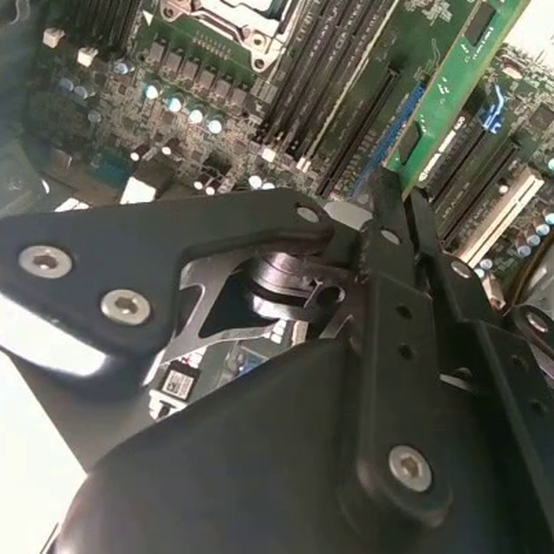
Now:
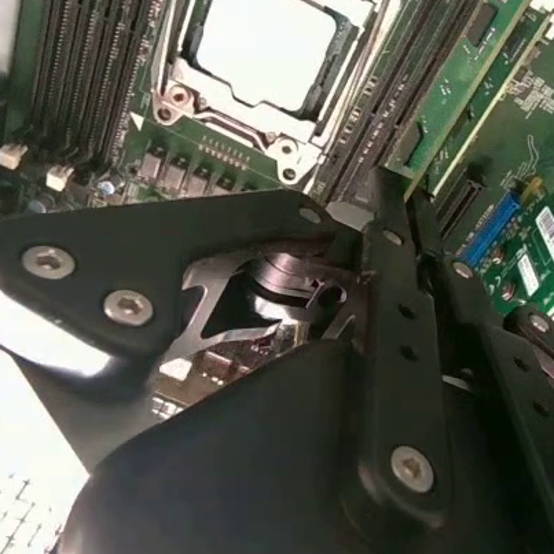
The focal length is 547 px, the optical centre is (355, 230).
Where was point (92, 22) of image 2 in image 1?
out of view
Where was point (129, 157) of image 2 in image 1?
[140, 47]
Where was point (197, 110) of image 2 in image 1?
[193, 9]
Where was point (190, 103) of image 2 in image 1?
[188, 3]
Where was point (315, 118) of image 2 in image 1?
[279, 18]
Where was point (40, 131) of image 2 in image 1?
[74, 22]
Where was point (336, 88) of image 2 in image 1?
out of view
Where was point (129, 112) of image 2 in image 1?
[142, 10]
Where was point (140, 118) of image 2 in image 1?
[150, 16]
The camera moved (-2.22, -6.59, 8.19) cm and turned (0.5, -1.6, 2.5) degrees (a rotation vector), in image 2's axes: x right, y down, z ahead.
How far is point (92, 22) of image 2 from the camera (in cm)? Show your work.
In image 1: out of view, so can't triangulate
Depth by eye ≈ 20.6 cm
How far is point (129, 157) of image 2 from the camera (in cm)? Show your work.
In image 1: (140, 47)
Lens distortion: small
Without the rotation = (140, 47) rotated by (-0.5, 1.6, -2.5) degrees = (150, 63)
Parallax in y = 63 - 157 = -94 px
Pixels from centre = 63 - 230 = -167 px
Depth = (focal length * move down - pixels from centre * move ahead) / parallax = (547 * (-6.59) - (-167) * 8.19) / (-94) = (-3604.73 - (-1367.73)) / (-94) = -2237 / (-94) = 23.8 cm
